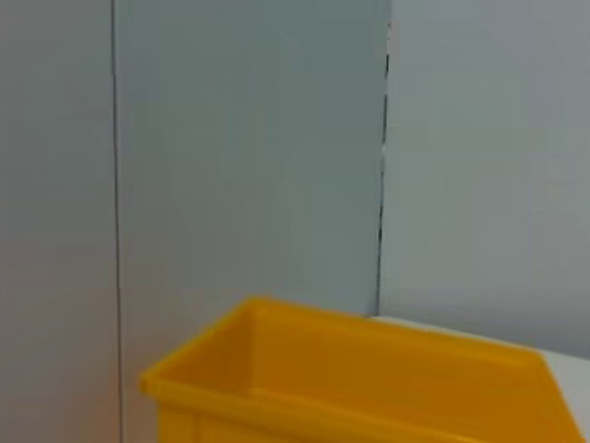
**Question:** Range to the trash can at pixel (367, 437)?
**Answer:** 51 cm.

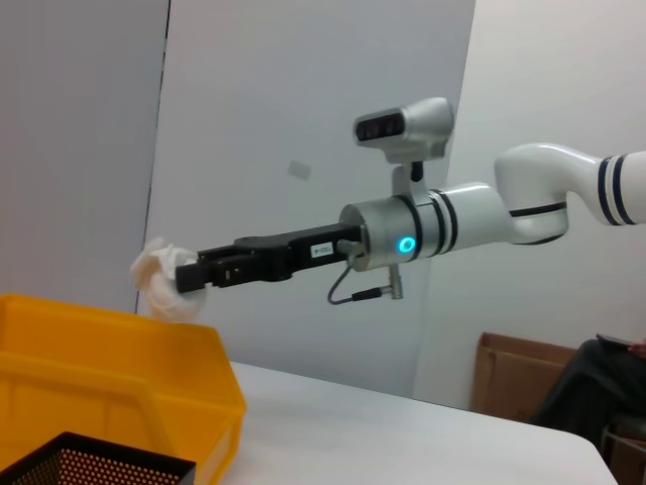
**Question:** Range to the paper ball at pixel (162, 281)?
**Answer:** 48 cm.

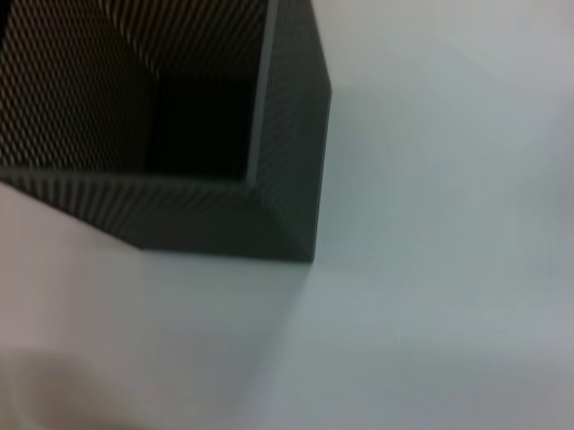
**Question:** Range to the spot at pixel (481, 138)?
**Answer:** 25 cm.

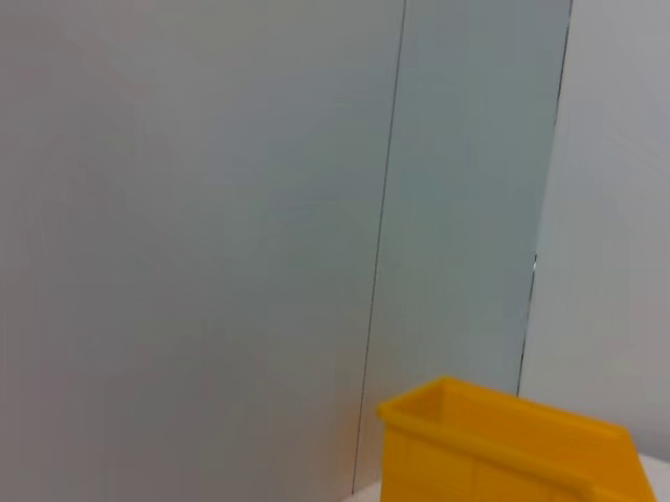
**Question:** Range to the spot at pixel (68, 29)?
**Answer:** 37 cm.

